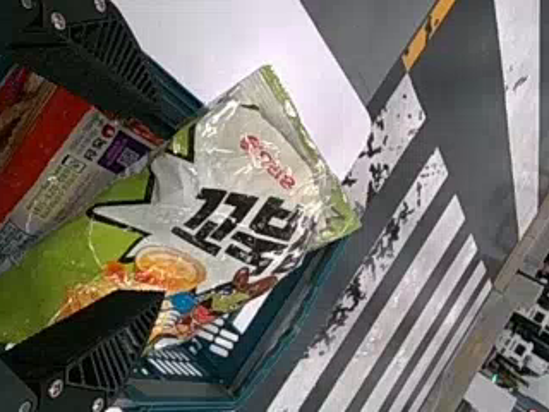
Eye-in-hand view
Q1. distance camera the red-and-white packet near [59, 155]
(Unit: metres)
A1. 0.227

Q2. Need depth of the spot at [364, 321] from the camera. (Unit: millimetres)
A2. 2775

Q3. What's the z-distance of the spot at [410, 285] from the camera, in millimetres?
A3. 3101

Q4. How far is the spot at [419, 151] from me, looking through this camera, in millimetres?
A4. 2282

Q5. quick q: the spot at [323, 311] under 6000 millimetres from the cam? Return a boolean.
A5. true

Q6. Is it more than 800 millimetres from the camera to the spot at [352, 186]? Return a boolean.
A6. true

